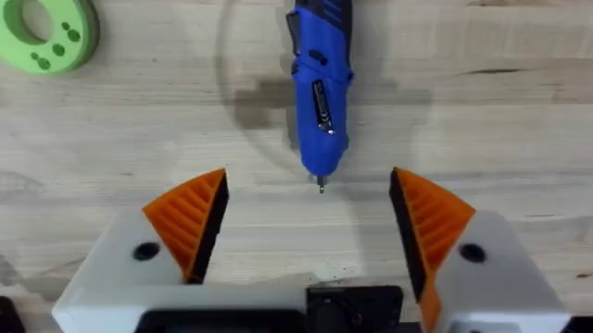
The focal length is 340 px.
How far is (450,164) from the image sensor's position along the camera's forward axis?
0.374m

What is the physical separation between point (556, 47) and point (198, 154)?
14.57 inches

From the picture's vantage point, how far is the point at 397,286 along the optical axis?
442 millimetres

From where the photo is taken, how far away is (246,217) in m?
0.390

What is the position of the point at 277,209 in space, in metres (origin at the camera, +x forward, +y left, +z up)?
(0.388, 0.026, -0.055)

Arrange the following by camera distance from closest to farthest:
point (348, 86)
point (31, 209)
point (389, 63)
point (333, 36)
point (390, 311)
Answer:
point (333, 36)
point (348, 86)
point (389, 63)
point (31, 209)
point (390, 311)

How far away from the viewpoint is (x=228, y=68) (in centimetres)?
32.1

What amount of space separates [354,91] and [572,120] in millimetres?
238

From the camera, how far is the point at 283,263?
1.378ft

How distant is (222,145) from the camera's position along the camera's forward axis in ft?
1.157

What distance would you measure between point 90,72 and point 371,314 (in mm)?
422

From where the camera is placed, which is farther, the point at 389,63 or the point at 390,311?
the point at 390,311

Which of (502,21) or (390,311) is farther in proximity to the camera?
(390,311)

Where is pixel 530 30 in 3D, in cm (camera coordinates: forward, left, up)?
(32.0, -21.7, 12.4)

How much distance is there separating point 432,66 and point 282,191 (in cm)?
20.1

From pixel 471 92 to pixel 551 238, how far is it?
0.764ft

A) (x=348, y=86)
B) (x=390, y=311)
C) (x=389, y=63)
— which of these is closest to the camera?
(x=348, y=86)

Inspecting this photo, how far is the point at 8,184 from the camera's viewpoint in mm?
358

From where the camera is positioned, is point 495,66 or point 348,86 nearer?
point 348,86

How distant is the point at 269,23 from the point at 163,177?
194 millimetres

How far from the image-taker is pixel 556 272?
44.7 cm

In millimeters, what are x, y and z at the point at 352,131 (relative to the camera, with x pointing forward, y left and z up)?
(354, -54, 31)

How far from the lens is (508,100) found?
1.139 feet
